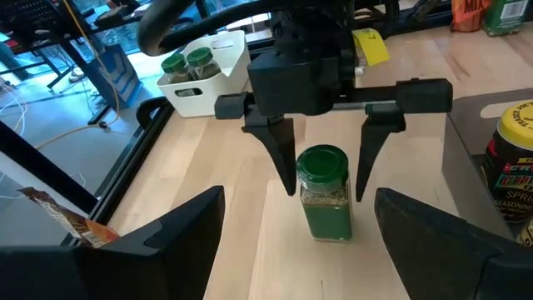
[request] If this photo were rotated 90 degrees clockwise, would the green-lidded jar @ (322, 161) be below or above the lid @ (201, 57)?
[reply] below
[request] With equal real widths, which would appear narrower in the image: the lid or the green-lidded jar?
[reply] the lid
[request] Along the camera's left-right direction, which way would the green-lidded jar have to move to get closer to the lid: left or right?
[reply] left
